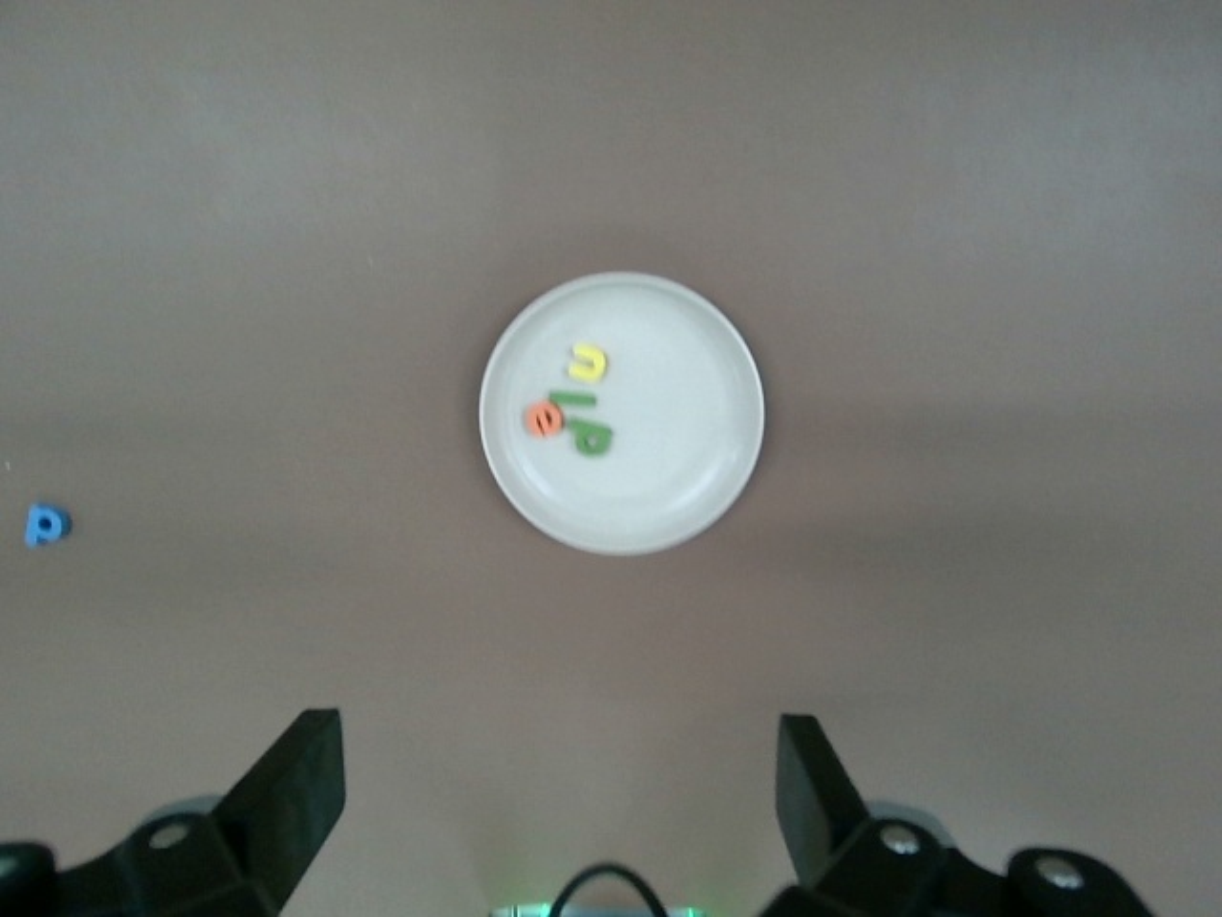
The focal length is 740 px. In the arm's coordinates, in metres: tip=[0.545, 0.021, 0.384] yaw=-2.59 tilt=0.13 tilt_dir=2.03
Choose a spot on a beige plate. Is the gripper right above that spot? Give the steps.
Beige plate: pixel (621, 413)
Going straight down, the gripper lands at: (601, 415)
Offset right in the picture ≈ 0.015 m
Offset up in the picture ≈ 0.001 m
Picture right, in the arm's axes = (cos(yaw), sin(yaw)) = (cos(-2.59), sin(-2.59)) = (-0.852, -0.524)
Picture up, in the arm's axes = (-sin(yaw), cos(yaw)) = (0.524, -0.852)
Move = offset right * picture right + offset up * picture up = 0.015 * (-0.852, -0.524) + 0.001 * (0.524, -0.852) = (-0.012, -0.009) m
Goal = tip + move = (0.545, 0.021) + (-0.012, -0.009) = (0.533, 0.012) m
Length of the move = sqrt((-0.012)^2 + (-0.009)^2) = 0.015 m
Lined up (within 0.02 m)? 0.015 < 0.02, so yes
